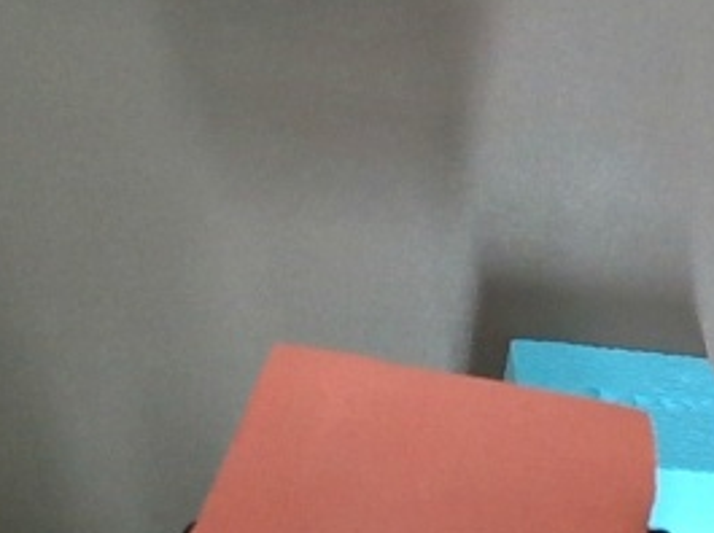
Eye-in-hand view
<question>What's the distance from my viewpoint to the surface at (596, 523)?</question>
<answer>136 mm.</answer>
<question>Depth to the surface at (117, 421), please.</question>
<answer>316 mm.</answer>
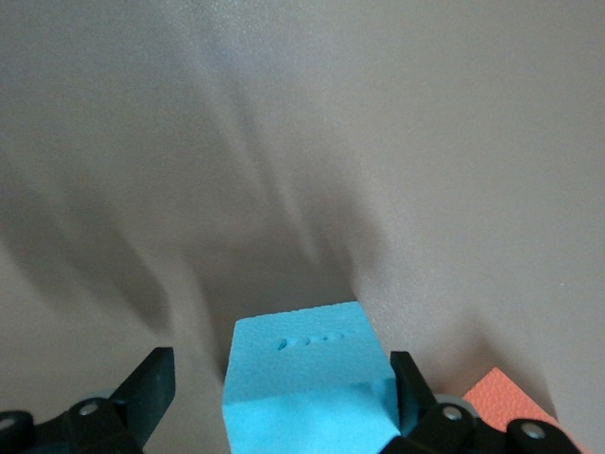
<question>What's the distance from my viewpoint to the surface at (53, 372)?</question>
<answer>170 mm.</answer>
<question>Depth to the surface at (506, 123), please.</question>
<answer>164 mm.</answer>
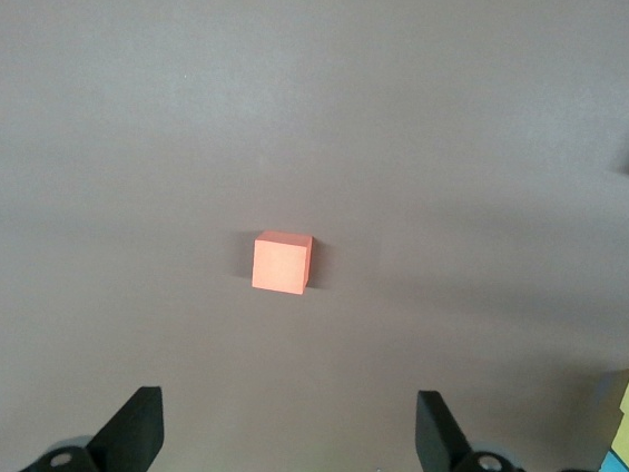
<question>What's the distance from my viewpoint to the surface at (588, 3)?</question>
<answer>476 mm.</answer>
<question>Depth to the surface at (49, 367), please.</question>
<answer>646 mm.</answer>
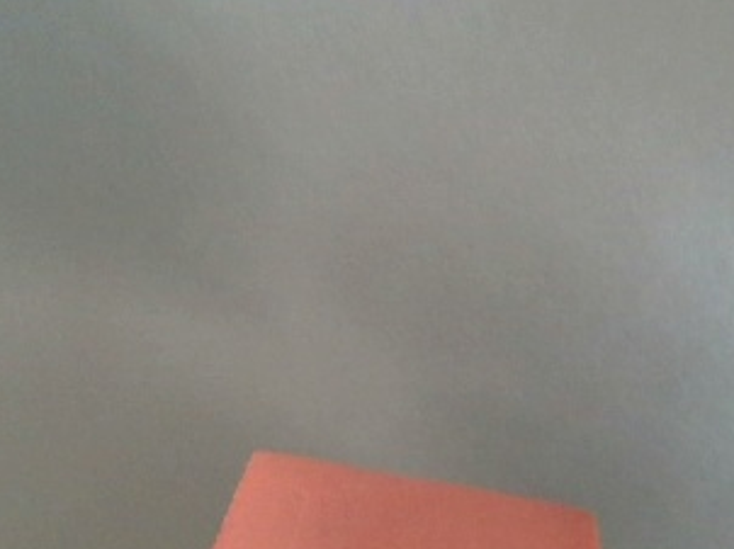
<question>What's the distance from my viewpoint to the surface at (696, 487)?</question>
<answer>349 mm.</answer>
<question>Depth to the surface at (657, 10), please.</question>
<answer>309 mm.</answer>
